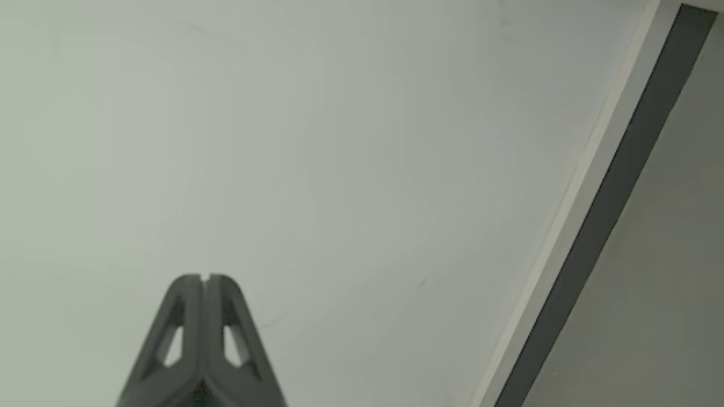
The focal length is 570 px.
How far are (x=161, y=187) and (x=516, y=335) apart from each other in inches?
18.62

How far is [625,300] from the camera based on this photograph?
2.279ft

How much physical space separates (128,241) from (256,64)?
0.222 m

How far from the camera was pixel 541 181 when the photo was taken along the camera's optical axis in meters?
0.675

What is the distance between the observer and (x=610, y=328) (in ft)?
2.322

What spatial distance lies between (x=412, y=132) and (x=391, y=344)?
269 millimetres

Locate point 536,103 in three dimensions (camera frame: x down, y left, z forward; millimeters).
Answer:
(-97, -164, 631)

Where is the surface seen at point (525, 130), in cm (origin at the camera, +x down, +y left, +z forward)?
(-7.2, -15.6, 64.0)

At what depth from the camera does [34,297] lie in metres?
0.547

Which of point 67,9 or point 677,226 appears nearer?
point 67,9

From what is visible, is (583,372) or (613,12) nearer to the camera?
(613,12)

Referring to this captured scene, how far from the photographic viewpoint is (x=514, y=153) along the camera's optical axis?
648mm

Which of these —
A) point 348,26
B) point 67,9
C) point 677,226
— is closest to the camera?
point 67,9

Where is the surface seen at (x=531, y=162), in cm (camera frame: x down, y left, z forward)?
(-4.0, -16.9, 66.0)

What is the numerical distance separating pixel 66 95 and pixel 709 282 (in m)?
0.623

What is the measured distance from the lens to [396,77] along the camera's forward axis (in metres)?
0.571

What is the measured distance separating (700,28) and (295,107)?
0.397m

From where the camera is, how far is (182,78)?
0.505 meters

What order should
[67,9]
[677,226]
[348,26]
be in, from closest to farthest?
[67,9]
[348,26]
[677,226]

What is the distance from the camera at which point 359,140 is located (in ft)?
1.924

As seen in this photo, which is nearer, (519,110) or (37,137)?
(37,137)

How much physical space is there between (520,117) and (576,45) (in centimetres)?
7.9

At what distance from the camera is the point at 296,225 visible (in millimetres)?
606
